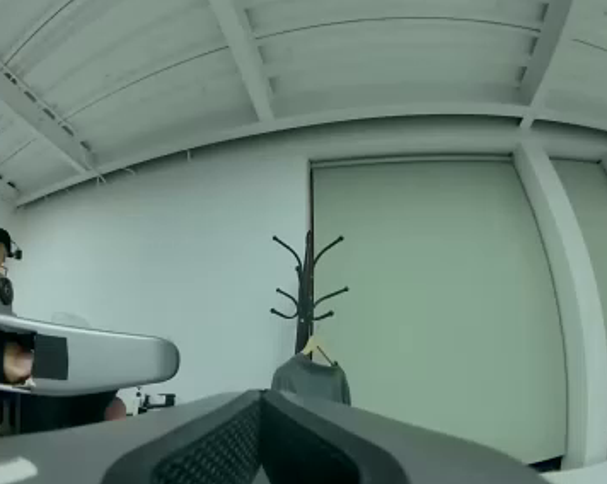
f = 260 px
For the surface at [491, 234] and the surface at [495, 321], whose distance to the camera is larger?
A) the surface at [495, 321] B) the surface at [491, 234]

B) the surface at [491, 234]

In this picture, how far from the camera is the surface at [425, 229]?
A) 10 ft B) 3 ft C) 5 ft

C) 5 ft

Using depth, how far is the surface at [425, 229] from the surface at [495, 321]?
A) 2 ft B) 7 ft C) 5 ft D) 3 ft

A) 2 ft

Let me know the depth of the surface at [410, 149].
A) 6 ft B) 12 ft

A) 6 ft

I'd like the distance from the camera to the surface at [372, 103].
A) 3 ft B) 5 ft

B) 5 ft

